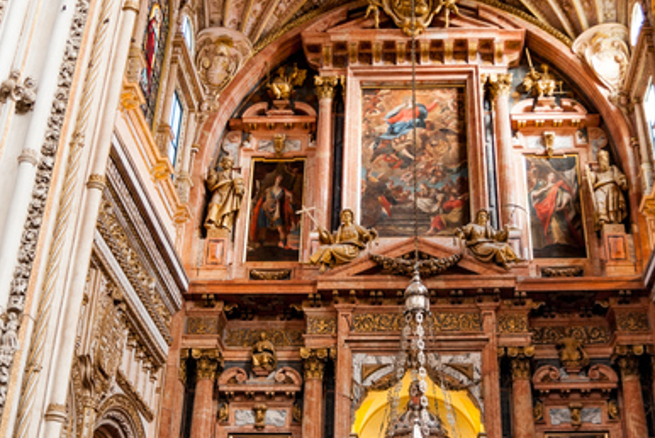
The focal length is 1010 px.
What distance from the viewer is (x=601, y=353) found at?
17.9 m

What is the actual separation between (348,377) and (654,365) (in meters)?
5.36

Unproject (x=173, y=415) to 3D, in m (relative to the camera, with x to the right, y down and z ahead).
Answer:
(-2.60, 3.35, 17.55)

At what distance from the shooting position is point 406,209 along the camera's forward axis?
65.1ft

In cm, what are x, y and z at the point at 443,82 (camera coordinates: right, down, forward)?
(245, -287, 2104)

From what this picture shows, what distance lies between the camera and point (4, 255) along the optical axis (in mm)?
10255

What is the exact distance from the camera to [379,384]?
17686 mm

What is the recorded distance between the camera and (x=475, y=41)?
20810mm

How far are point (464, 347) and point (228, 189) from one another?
18.4 ft

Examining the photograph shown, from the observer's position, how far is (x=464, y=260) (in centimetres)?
1826

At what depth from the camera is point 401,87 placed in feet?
69.3

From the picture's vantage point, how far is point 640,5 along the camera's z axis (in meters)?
18.6

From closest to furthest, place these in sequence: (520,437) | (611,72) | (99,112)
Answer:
1. (99,112)
2. (520,437)
3. (611,72)

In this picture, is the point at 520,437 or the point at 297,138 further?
the point at 297,138

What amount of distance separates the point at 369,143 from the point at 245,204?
9.17ft

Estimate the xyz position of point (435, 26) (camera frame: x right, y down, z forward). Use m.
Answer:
(2.30, -4.11, 21.35)

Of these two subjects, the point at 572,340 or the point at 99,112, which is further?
the point at 572,340

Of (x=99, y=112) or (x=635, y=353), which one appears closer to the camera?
(x=99, y=112)

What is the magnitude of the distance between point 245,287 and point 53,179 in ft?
25.9

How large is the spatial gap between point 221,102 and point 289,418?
666 centimetres

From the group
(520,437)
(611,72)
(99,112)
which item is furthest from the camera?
(611,72)

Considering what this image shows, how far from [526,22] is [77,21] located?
38.8 ft

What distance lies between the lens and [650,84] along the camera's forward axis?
18.2 metres
